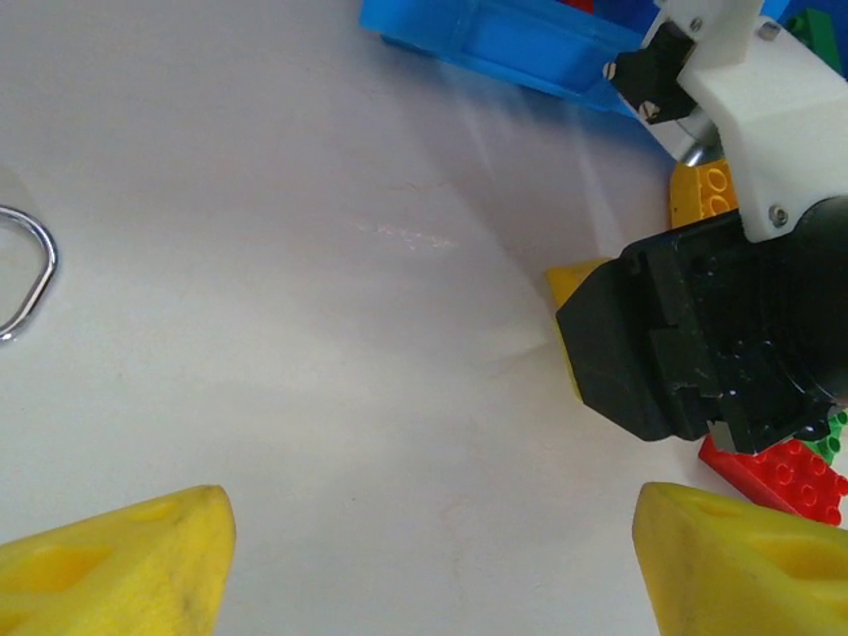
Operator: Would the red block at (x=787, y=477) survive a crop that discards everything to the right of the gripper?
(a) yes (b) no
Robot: b
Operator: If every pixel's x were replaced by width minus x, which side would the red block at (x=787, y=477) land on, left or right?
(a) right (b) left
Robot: b
